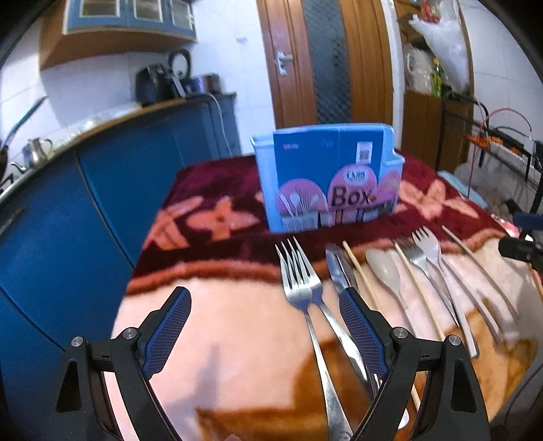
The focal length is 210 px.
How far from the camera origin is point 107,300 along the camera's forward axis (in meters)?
0.482

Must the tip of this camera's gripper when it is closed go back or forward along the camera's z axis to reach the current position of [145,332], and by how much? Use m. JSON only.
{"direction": "back", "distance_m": 0.064}

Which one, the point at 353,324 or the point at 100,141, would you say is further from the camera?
the point at 100,141

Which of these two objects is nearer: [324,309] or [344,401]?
[344,401]

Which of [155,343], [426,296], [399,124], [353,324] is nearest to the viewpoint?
[155,343]

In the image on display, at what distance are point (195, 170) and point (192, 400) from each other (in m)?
0.469

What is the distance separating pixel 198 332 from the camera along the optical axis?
16.0 cm

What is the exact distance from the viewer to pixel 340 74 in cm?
105.0

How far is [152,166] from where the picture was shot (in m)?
0.670

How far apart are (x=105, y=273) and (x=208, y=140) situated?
34.18 inches

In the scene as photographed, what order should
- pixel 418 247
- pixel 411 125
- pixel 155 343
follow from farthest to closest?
pixel 411 125 → pixel 418 247 → pixel 155 343

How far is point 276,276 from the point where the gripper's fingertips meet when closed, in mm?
70

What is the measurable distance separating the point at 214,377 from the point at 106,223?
58.8cm

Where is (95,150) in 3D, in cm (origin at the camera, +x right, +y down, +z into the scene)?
(-48.8, -23.2, 41.4)

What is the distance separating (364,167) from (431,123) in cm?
100.0

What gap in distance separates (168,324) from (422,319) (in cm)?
18.9

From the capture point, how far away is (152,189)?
684 mm

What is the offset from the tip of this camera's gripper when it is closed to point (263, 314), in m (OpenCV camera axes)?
(-0.003, 0.035, 0.038)

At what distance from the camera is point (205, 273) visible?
213 mm

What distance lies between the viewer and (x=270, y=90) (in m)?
1.213

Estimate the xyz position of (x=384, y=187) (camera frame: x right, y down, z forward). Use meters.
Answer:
(0.144, -0.055, 0.224)

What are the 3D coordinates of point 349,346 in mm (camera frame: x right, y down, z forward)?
(62, 87, 134)

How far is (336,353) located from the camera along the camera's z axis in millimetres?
132

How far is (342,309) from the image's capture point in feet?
0.350

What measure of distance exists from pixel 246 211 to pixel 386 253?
19.6 cm

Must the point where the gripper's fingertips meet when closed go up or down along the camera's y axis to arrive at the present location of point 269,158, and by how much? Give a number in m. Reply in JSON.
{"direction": "up", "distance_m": 0.108}

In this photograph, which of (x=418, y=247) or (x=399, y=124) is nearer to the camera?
(x=418, y=247)
